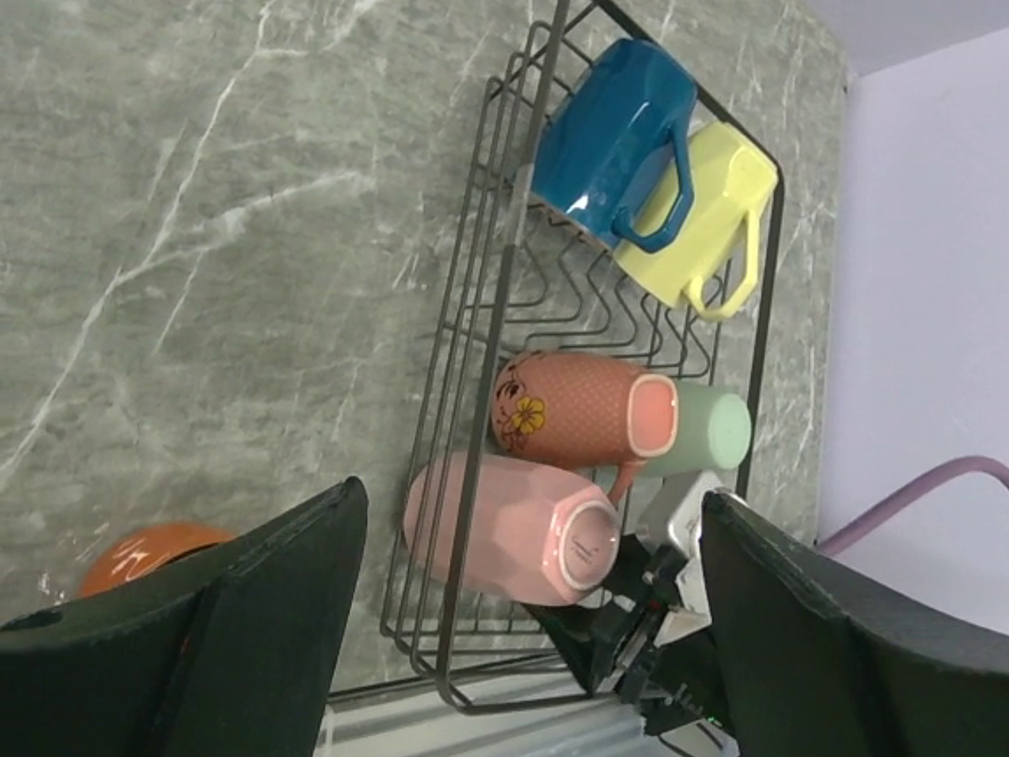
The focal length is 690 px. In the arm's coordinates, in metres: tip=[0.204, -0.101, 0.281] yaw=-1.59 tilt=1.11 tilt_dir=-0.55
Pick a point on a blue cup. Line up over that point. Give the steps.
Blue cup: pixel (610, 139)
Spot straight below the gripper: (163, 455)
Error right in the image ≈ 0.201 m
Error up in the image ≈ 0.183 m
Image right, in the arm's axes = (cos(yaw), sin(yaw)) = (cos(-1.59), sin(-1.59)) = (-0.019, -1.000)
Image up, in the arm's axes = (-sin(yaw), cos(yaw)) = (1.000, -0.019)
Move = error right × image right + error up × image up = 0.201 × (-0.019, -1.000) + 0.183 × (1.000, -0.019) = (0.179, -0.204) m
Target = tip + move = (0.204, -0.101) + (0.179, -0.204) = (0.383, -0.305) m
Length of the move = √(0.179² + (-0.204)²) = 0.271 m
Already lined up (within 0.02 m)? 0.271 ≥ 0.02, so no
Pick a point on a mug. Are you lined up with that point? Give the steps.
Mug: pixel (732, 171)
Spot straight below the gripper: (163, 455)
Error right in the image ≈ 0.288 m
Error up in the image ≈ 0.182 m
Image right, in the arm's axes = (cos(yaw), sin(yaw)) = (cos(-1.59), sin(-1.59)) = (-0.019, -1.000)
Image up, in the arm's axes = (-sin(yaw), cos(yaw)) = (1.000, -0.019)
Move = error right × image right + error up × image up = 0.288 × (-0.019, -1.000) + 0.182 × (1.000, -0.019) = (0.177, -0.291) m
Target = tip + move = (0.204, -0.101) + (0.177, -0.291) = (0.381, -0.392) m
Length of the move = √(0.177² + (-0.291)²) = 0.341 m
Lined up (within 0.02 m)? 0.341 ≥ 0.02, so no
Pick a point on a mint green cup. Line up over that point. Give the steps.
Mint green cup: pixel (712, 438)
Spot straight below the gripper: (163, 455)
Error right in the image ≈ 0.287 m
Error up in the image ≈ 0.009 m
Image right, in the arm's axes = (cos(yaw), sin(yaw)) = (cos(-1.59), sin(-1.59)) = (-0.019, -1.000)
Image up, in the arm's axes = (-sin(yaw), cos(yaw)) = (1.000, -0.019)
Move = error right × image right + error up × image up = 0.287 × (-0.019, -1.000) + 0.009 × (1.000, -0.019) = (0.004, -0.287) m
Target = tip + move = (0.204, -0.101) + (0.004, -0.287) = (0.208, -0.388) m
Length of the move = √(0.004² + (-0.287)²) = 0.287 m
Already lined up (within 0.02 m)? 0.287 ≥ 0.02, so no
